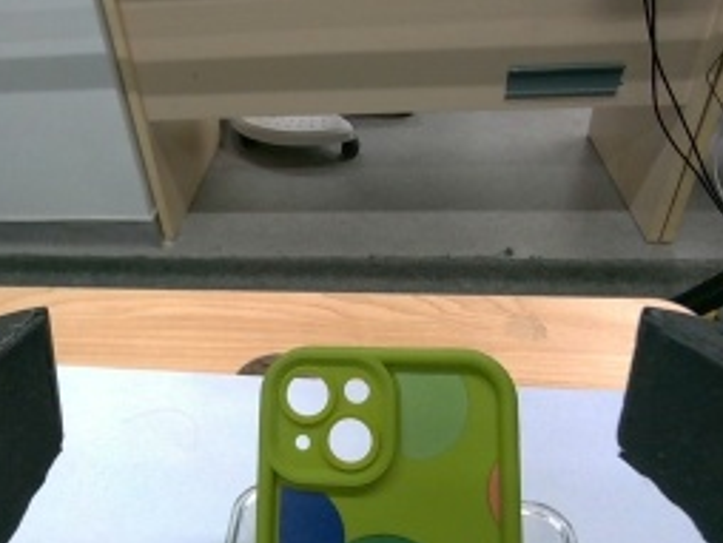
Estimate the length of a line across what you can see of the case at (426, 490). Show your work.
Physical size ≈ 7.5 cm
Endpoints: (257, 490), (519, 490)
Size in pixels = 519 − 257 = 262 px
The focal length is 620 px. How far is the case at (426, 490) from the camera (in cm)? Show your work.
Distance from the camera = focal length × physical size ÷ size in pixels = 620 × 7.5 ÷ 262 = 17.7 cm
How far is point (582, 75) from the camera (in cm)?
120.1
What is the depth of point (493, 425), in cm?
17.9
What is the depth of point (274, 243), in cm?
156.8
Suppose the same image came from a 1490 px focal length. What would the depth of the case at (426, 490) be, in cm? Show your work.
Distance from the camera = focal length × physical size ÷ size in pixels = 1490 × 7.5 ÷ 262 = 42.7 cm
